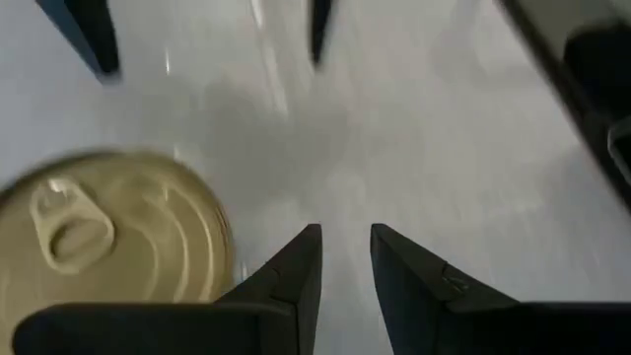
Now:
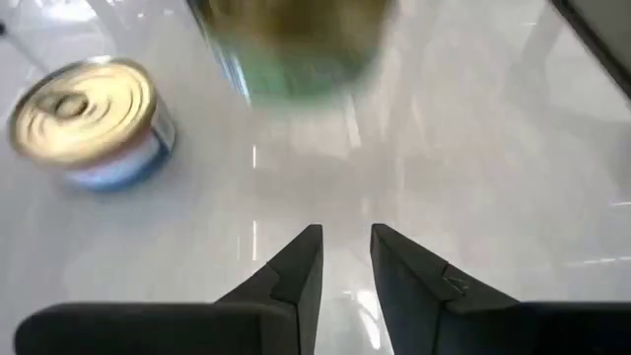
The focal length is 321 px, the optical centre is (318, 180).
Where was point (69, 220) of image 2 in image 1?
out of view
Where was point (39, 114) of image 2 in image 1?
out of view
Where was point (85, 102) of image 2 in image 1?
out of view
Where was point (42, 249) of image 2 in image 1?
out of view
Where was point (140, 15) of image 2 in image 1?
out of view
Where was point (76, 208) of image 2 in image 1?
out of view
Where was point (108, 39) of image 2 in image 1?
out of view
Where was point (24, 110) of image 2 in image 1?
out of view
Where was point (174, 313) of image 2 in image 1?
on the gripper
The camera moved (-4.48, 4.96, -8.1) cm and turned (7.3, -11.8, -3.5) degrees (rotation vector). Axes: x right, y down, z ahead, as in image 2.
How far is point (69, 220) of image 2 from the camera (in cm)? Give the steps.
Match in image 1: out of view, so can't triangulate
Depth ≈ 21.2 cm
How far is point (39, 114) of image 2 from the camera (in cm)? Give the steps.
Match in image 1: out of view, so can't triangulate
Depth ≈ 20.0 cm
